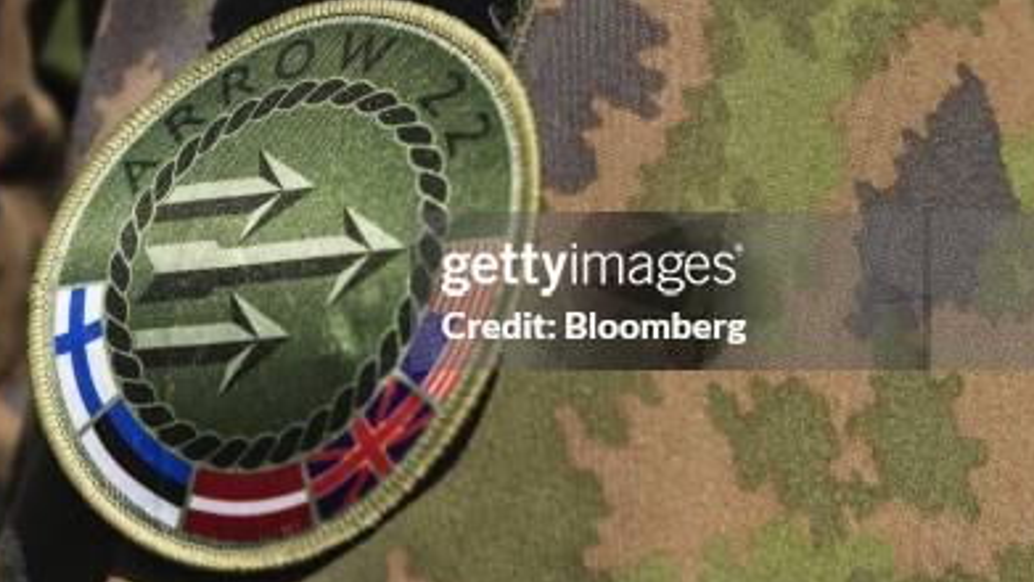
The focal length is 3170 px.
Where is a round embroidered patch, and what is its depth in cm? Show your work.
Pixel: (278, 284)
Edge pixels: (136, 538), (432, 14)
Span in pixels = √((432 − 136)² + (538 − 14)²) = 602 px
Real span ≈ 8.9 cm
Distance = focal length × real span ÷ span in pixels = 3170 × 8.9 ÷ 602 = 46.9 cm
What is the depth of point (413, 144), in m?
0.461
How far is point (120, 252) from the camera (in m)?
0.484
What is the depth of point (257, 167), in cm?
47.0
